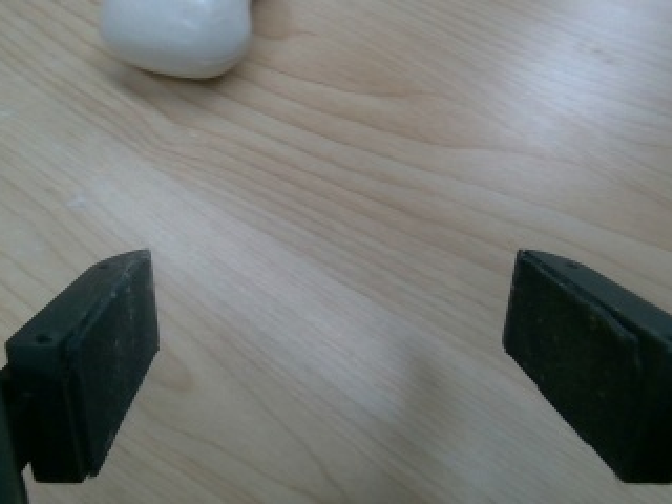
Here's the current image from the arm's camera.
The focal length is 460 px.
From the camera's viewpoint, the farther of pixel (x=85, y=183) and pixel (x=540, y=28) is pixel (x=540, y=28).
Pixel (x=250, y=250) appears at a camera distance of 5.3 inches.
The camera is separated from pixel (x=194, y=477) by 4.2 inches.
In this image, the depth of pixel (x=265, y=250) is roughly 5.3 inches.
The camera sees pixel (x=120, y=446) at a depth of 4.2 inches.
